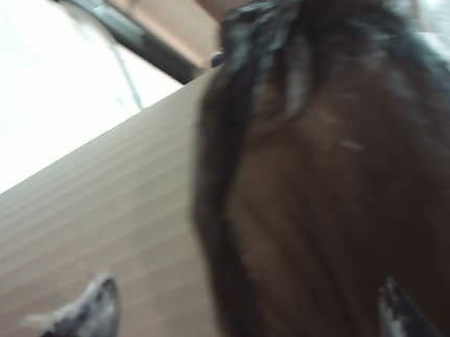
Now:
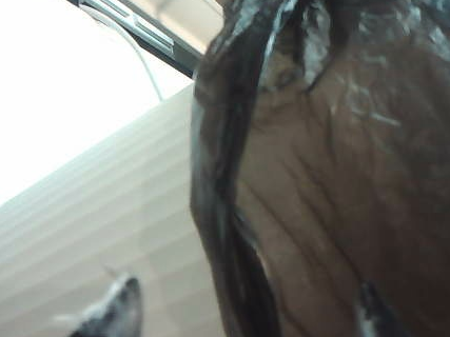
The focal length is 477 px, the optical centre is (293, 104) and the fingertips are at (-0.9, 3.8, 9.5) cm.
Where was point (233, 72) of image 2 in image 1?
[230, 106]
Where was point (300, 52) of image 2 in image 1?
[285, 84]
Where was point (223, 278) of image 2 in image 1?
[215, 277]
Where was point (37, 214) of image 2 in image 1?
[33, 211]
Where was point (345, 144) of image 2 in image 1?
[320, 166]
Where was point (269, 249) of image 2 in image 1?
[255, 249]
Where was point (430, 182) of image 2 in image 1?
[385, 196]
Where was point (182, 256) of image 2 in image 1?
[172, 254]
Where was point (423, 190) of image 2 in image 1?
[379, 201]
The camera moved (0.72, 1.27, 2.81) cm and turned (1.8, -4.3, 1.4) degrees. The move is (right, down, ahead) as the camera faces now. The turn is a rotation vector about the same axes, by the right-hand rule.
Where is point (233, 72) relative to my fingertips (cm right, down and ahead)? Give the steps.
Same point in image 1: (230, 106)
Lens distortion: small
With the camera's turn undone = (230, 106) rotated by (-1.8, 4.3, -1.4) degrees = (266, 122)
Disparity in y = 122 - 72 = 50 px
Pixels from centre = 122 - 104 = 18 px
Depth = (focal length · move down - pixels from centre · move ahead) / disparity = (477 · 1.27 - 18 · 2.81) / 50 = (605.79 - 50.58) / 50 = 555.21 / 50 = 11.1 cm
Right of the camera = (x - centre x) · depth / focal length = (233 - 293) · 11.1 / 477 = -1.4 cm
Down from the camera = (y - centre y) · depth / focal length = (72 - 104) · 11.1 / 477 = -0.7 cm
Offset = (right, down, depth) - fingertips = (-1.4, -0.7, 11.1) - (-0.9, 3.8, 9.5) = (-0.5, -4.5, 1.6) cm
Would closing now pinch that exact spot? no
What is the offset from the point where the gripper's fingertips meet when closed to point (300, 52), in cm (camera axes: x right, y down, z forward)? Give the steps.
Same point in image 1: (285, 84)
Lens distortion: small
With the camera's turn undone = (285, 84) rotated by (-1.8, 4.3, -1.4) degrees = (321, 99)
Disparity in y = 99 - 52 = 47 px
Pixels from centre = 99 - 104 = -5 px
Depth = (focal length · move down - pixels from centre · move ahead) / disparity = (477 · 1.27 - (-5) · 2.81) / 47 = (605.79 - (-14.05)) / 47 = 619.84 / 47 = 13.2 cm
Right of the camera = (x - centre x) · depth / focal length = (300 - 293) · 13.2 / 477 = 0.2 cm
Down from the camera = (y - centre y) · depth / focal length = (52 - 104) · 13.2 / 477 = -1.4 cm
Offset = (right, down, depth) - fingertips = (0.2, -1.4, 13.2) - (-0.9, 3.8, 9.5) = (1.1, -5.2, 3.7) cm
Would closing now pinch that exact spot? no
